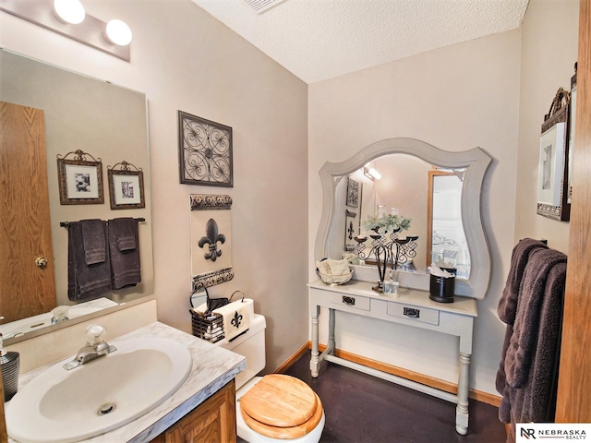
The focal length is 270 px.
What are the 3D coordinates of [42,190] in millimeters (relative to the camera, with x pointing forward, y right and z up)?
(1001, -951, 116)

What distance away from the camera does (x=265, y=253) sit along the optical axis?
2.09m

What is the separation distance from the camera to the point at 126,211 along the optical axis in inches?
49.2

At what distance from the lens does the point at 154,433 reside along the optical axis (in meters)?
0.75

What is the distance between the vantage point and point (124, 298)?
4.10 feet

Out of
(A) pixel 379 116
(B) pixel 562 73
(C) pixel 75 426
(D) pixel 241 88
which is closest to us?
(C) pixel 75 426

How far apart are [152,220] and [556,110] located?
6.04ft

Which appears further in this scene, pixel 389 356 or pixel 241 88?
pixel 389 356

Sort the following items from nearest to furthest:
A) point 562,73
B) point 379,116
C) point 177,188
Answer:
point 562,73, point 177,188, point 379,116

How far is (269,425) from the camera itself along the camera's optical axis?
3.98ft

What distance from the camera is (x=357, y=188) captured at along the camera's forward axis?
2307 mm

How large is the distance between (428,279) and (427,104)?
1.31m

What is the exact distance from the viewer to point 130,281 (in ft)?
4.17

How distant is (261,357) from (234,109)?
1663mm

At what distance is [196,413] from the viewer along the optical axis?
0.90 meters

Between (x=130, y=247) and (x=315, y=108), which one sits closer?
(x=130, y=247)

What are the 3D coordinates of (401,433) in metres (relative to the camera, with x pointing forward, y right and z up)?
(1.71, 0.68, -1.36)

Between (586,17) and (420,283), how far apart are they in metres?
1.82

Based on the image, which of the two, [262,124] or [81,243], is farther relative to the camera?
[262,124]

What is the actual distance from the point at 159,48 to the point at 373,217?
1.78 m

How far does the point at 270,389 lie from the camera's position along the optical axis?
4.63ft

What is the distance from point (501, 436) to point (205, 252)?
2.19 meters

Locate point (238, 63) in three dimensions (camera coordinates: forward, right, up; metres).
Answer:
(1.81, -0.39, 1.08)
